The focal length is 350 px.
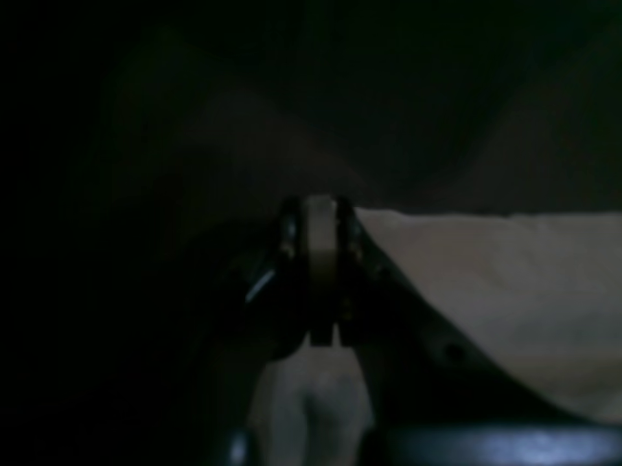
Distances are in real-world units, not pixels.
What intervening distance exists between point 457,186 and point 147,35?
0.495ft

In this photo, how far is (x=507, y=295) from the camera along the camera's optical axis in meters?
0.16

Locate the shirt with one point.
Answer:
(540,279)

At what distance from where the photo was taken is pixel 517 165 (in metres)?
0.17

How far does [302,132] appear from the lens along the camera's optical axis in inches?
6.19

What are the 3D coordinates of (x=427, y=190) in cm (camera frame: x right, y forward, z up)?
(5.5, 16.6, 2.0)

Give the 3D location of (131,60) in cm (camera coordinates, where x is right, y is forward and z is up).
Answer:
(-7.3, 14.4, 7.0)

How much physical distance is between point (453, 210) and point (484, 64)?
72 millimetres

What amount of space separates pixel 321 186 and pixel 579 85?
143 millimetres

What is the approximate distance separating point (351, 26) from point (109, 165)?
0.12m

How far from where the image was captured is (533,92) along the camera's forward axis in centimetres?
17.2

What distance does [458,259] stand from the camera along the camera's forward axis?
158mm

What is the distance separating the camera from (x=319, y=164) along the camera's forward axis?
0.16 meters

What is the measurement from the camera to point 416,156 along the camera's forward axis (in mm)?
165

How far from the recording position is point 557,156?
175 mm
